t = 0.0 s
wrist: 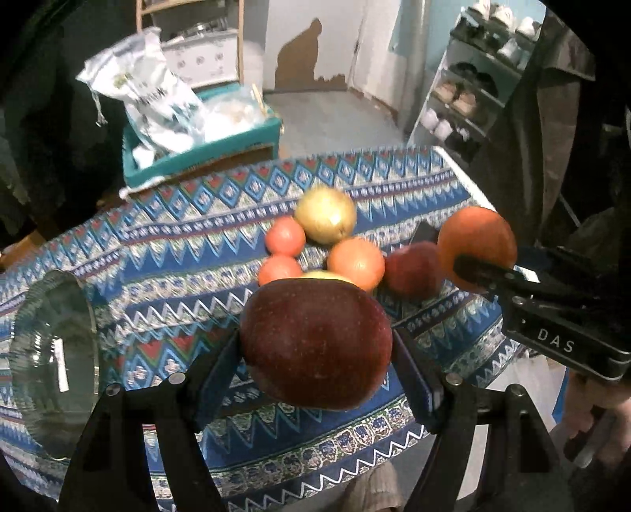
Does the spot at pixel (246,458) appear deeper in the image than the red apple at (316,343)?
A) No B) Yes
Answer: B)
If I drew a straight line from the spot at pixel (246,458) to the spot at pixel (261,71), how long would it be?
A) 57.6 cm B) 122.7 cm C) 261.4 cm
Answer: B)
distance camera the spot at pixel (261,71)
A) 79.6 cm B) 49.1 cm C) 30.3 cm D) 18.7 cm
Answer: A)
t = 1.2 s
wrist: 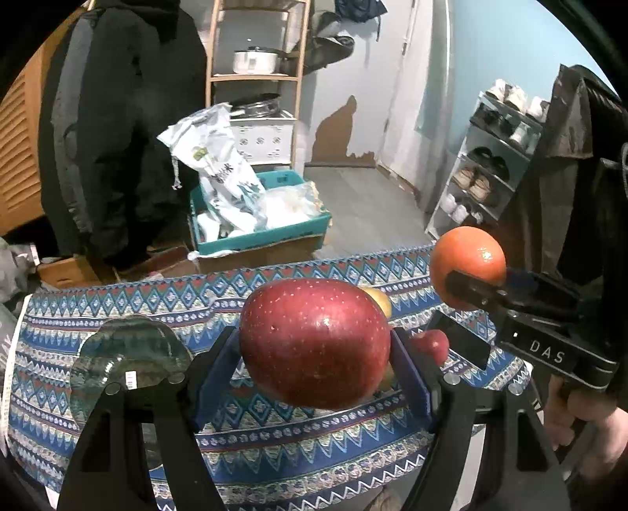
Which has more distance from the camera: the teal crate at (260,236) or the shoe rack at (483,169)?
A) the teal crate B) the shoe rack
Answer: B)
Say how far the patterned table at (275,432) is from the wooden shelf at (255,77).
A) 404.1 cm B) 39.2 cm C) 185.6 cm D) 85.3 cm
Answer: D)
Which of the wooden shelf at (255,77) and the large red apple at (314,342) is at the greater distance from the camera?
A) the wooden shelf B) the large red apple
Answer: A)
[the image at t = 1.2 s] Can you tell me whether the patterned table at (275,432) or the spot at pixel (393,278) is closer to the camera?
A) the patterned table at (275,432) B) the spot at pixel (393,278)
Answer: A)
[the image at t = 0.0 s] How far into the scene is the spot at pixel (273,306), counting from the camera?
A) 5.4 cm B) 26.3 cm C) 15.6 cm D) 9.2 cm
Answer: D)
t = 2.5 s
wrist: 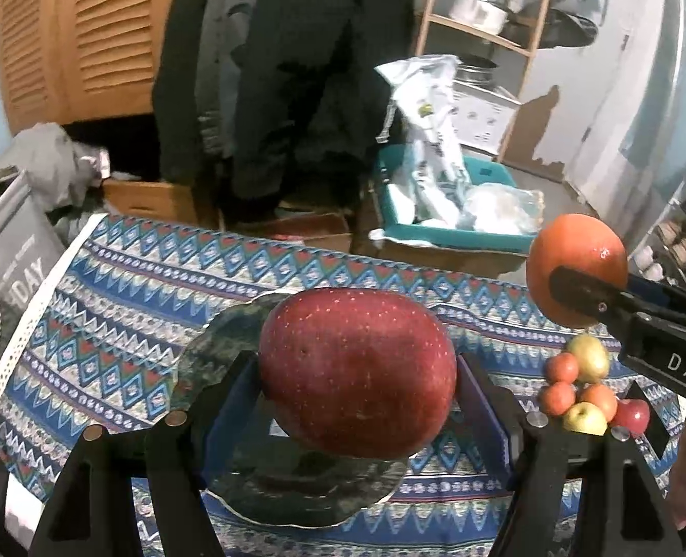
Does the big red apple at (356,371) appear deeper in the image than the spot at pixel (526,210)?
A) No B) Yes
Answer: A)
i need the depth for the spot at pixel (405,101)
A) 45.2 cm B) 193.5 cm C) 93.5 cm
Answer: A)
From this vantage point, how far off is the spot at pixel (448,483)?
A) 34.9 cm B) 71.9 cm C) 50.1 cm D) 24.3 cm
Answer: D)
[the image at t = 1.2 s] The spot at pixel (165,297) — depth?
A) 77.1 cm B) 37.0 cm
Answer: B)
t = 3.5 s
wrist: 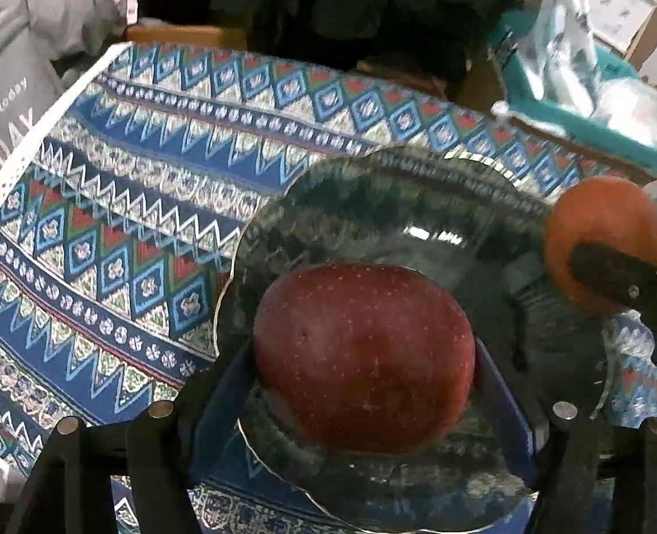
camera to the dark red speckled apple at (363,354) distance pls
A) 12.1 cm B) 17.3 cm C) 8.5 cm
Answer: C)
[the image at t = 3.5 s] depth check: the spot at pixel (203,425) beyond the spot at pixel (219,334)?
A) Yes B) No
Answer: B)
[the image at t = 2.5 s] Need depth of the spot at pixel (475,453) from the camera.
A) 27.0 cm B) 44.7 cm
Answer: A)
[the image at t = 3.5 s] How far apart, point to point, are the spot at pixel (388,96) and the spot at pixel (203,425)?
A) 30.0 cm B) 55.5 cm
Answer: A)
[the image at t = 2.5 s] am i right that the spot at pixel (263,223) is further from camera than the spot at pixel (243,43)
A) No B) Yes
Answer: B)
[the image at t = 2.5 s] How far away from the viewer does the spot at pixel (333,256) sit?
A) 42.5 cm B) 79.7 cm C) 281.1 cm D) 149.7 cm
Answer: A)
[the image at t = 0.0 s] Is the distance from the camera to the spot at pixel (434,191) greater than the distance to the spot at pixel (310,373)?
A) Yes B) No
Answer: A)
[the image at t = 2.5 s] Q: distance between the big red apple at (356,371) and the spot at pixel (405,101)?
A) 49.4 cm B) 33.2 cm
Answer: A)
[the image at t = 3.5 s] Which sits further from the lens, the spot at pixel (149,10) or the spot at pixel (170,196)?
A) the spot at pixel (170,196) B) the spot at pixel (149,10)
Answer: B)
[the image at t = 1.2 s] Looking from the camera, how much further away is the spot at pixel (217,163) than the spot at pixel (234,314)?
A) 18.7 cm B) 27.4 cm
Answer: A)
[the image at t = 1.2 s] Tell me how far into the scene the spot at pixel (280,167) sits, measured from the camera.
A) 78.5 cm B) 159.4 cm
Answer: A)
